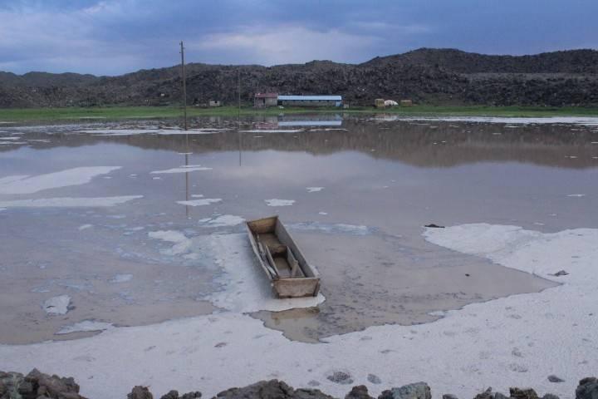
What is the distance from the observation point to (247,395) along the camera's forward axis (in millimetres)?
4676

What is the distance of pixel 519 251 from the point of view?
9742mm

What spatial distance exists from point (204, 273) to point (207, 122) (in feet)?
139

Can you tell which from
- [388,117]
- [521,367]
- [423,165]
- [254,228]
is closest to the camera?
[521,367]

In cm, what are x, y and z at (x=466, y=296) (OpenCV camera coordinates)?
(232, 134, 788)

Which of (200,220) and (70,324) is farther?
(200,220)

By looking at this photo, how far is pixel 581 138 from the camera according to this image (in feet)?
102

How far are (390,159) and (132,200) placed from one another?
1177 centimetres

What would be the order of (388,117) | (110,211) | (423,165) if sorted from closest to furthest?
(110,211), (423,165), (388,117)

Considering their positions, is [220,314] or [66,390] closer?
[66,390]

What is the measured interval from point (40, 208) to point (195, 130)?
25555 millimetres

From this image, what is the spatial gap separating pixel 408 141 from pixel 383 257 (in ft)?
69.7

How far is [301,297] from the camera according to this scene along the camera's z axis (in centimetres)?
765

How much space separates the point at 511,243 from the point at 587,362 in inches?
180

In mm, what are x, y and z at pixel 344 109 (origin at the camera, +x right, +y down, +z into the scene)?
(6026, -11997, 75562)

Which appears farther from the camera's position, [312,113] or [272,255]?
[312,113]

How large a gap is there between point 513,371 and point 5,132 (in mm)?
41003

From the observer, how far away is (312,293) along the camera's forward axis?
7.65 metres

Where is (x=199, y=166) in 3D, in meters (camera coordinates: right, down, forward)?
(-3.63, -1.20, 20.73)

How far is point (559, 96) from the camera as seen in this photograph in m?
66.8

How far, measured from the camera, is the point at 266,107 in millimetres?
77438

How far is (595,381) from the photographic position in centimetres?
446

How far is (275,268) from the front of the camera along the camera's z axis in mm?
8344
